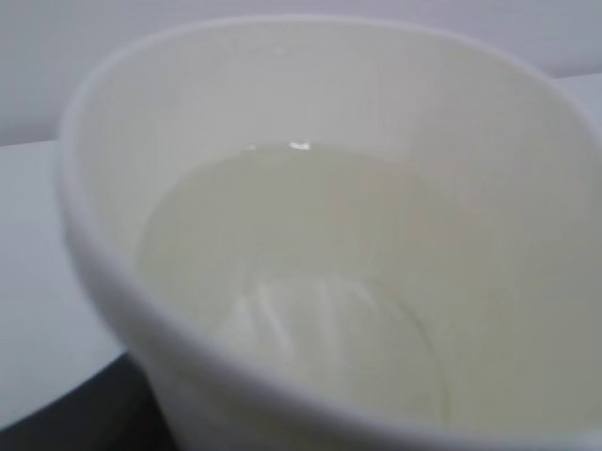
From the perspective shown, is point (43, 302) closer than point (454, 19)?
Yes

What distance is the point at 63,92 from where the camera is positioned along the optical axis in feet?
1.11

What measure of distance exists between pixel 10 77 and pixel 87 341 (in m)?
0.22

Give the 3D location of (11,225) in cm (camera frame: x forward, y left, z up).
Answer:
(25.7, 15.9, -0.9)

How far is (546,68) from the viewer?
19.54 inches

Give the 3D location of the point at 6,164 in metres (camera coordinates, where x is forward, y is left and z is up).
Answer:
(0.302, 0.190, 0.029)

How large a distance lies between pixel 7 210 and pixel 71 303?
0.289 feet

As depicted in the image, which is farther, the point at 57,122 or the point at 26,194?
the point at 57,122

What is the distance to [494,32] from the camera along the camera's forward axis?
43.8cm

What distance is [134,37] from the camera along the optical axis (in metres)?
0.33

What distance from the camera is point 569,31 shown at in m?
0.47

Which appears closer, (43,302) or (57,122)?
(43,302)

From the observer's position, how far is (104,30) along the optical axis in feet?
1.05

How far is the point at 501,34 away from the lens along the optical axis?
443 mm

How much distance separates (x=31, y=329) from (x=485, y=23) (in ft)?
1.41

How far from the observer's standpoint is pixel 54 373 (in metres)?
0.19

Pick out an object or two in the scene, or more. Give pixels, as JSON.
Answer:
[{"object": "cup", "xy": [329, 244]}]

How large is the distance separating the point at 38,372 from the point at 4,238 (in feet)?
0.31
